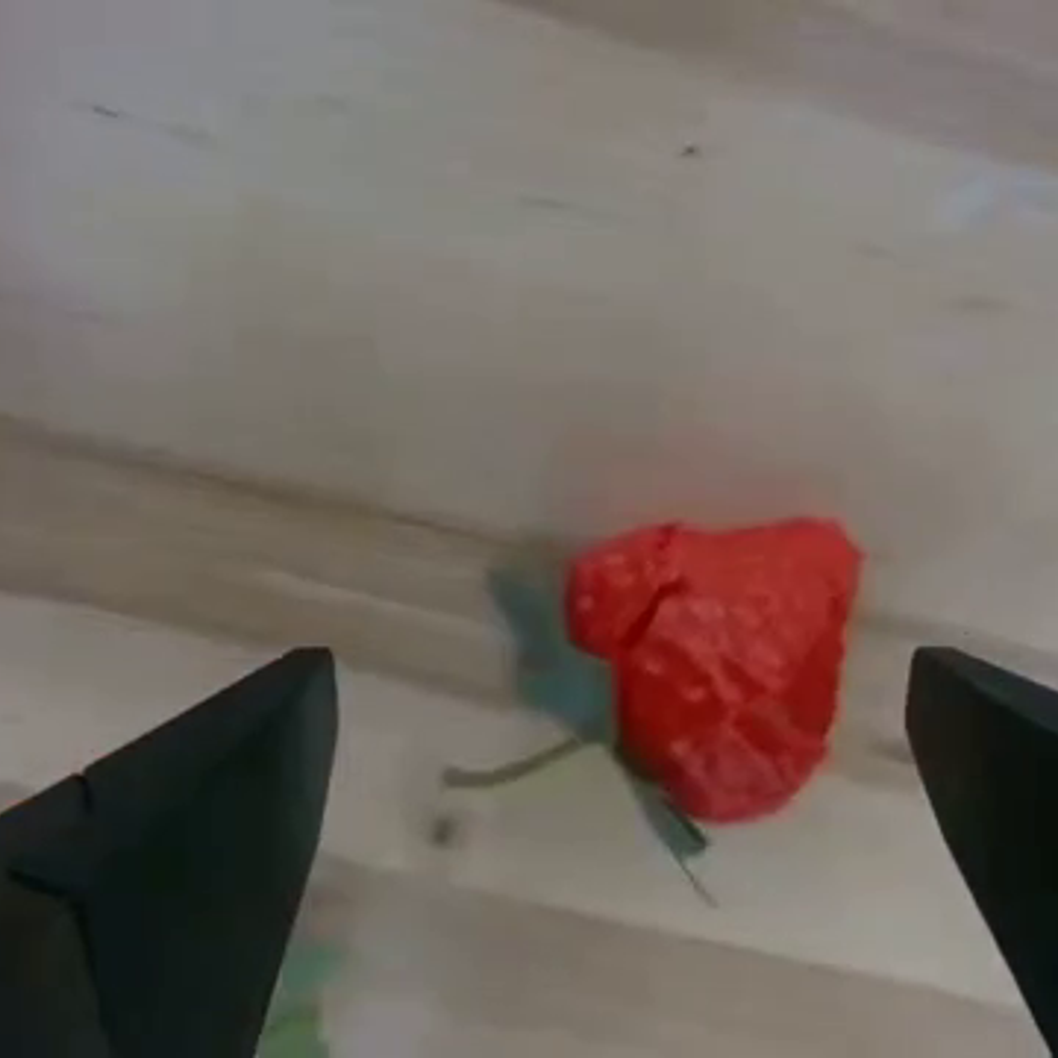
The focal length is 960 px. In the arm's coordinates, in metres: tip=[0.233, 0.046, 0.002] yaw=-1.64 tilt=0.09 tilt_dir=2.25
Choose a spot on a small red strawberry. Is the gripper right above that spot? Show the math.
Small red strawberry: pixel (712, 700)
Going straight down, the gripper lands at: (655, 690)
Gap right in the picture ≈ 0.006 m
Gap up in the picture ≈ 0.002 m
Picture right, in the arm's axes = (cos(yaw), sin(yaw)) = (cos(-1.64), sin(-1.64)) = (-0.069, -0.998)
Picture up, in the arm's axes = (-sin(yaw), cos(yaw)) = (0.998, -0.069)
Move = gap right * picture right + gap up * picture up = 0.006 * (-0.069, -0.998) + 0.002 * (0.998, -0.069) = (0.002, -0.006) m
New position = tip + move = (0.233, 0.046) + (0.002, -0.006) = (0.235, 0.040) m
Distance to move = sqrt(0.002^2 + (-0.006)^2) = 0.006 m
Lined up (within 0.02 m)? 0.006 < 0.02, so yes
